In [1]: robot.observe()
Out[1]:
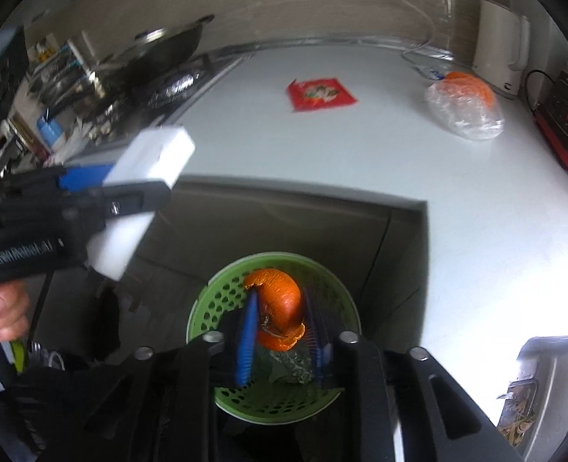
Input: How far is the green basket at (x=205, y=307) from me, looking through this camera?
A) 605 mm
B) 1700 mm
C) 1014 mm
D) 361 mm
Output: D
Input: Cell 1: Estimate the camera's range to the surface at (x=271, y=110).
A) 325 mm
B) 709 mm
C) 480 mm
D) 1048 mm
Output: A
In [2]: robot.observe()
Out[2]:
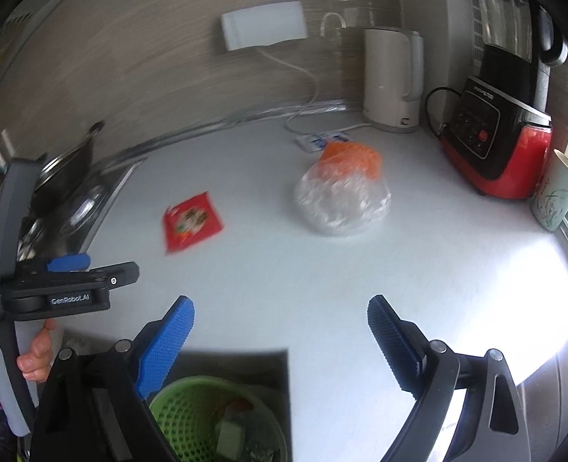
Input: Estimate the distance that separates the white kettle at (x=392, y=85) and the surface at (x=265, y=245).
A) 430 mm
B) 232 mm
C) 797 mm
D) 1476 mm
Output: A
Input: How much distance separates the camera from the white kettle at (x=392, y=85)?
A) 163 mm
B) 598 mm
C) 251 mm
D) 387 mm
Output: D
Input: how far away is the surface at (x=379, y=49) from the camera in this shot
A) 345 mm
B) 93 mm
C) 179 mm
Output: A
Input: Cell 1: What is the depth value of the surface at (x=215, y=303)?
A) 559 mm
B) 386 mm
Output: B
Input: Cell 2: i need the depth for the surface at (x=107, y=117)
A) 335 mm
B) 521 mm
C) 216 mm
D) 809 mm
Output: B
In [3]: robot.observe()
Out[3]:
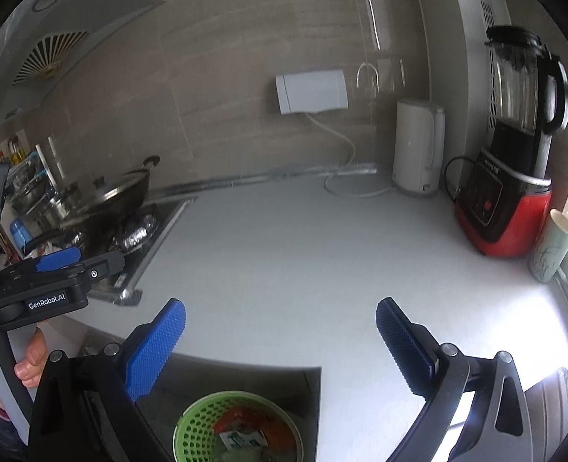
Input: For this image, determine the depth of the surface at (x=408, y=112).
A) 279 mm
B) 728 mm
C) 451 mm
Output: C
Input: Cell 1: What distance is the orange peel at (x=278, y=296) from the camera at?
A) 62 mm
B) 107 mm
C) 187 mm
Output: B
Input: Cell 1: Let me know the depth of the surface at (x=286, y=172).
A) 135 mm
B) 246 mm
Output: B
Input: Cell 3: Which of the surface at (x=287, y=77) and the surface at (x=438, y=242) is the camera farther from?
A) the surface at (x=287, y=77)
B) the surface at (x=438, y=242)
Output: A
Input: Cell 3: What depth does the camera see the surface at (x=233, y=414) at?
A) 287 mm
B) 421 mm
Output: B
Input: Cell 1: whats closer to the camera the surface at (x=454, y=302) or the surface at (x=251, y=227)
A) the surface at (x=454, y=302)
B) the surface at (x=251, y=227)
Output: A
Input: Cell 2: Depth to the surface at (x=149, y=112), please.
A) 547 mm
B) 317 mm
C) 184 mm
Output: A
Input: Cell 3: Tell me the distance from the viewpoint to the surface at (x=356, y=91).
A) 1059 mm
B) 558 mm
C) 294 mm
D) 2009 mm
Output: B
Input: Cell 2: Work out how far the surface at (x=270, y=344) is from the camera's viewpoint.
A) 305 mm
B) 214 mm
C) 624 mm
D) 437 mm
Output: B
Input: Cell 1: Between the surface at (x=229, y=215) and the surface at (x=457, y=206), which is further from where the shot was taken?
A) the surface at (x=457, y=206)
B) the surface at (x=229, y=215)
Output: B
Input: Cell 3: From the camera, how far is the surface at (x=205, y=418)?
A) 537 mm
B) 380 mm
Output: B
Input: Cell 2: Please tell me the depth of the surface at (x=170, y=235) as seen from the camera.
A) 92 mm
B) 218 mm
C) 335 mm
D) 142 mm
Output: C
